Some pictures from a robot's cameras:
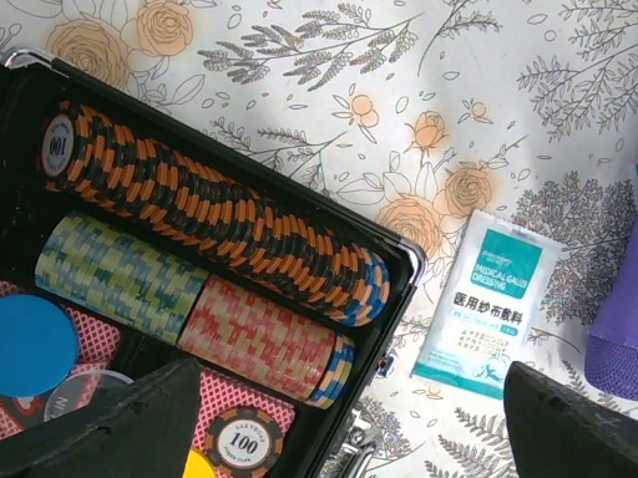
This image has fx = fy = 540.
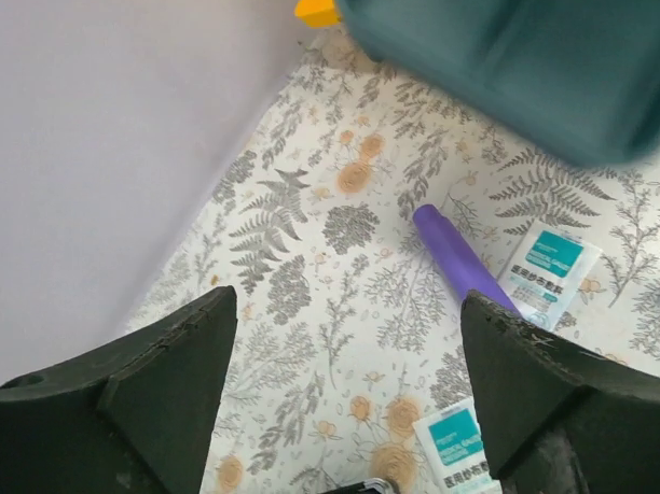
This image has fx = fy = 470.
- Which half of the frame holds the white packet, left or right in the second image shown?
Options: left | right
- right
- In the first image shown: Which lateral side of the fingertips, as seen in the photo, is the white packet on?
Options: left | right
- right
